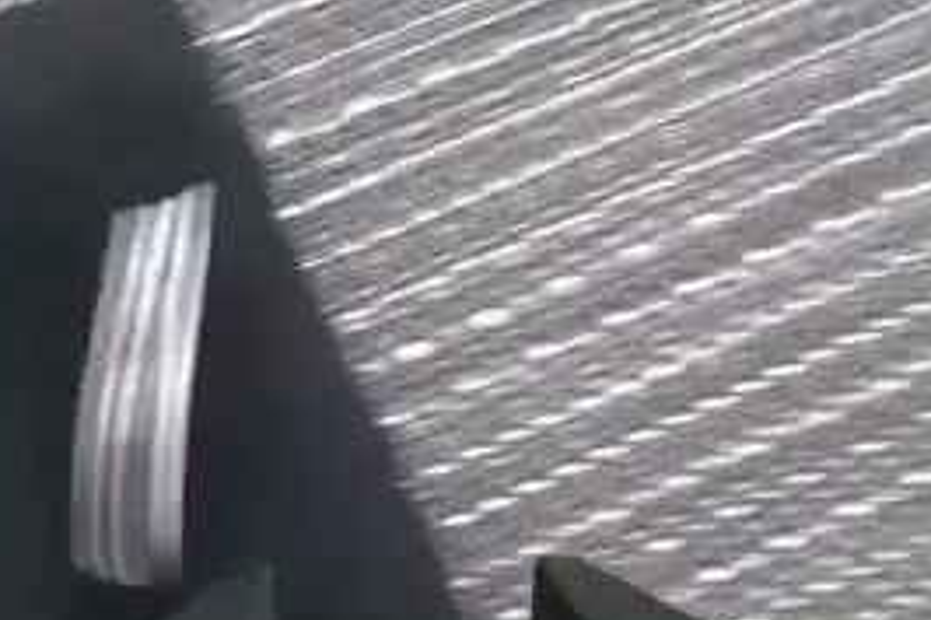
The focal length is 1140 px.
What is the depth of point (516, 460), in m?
0.15
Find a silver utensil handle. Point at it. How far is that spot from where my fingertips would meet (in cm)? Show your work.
Where the fingertips would meet: pixel (408, 612), depth ≈ 11.0 cm
Silver utensil handle: pixel (145, 394), depth ≈ 12.8 cm
Forward = object depth - fingertip depth = 12.8 - 11.0 = 1.8 cm
Right of the fingertips ≈ -2.8 cm
Down from the fingertips ≈ -2.1 cm
Total distance = √(forward² + right² + down²) = √(1.8² + (-2.8)² + (-2.1)²) = 3.9 cm
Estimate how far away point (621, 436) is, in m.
0.15
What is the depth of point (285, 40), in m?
0.14
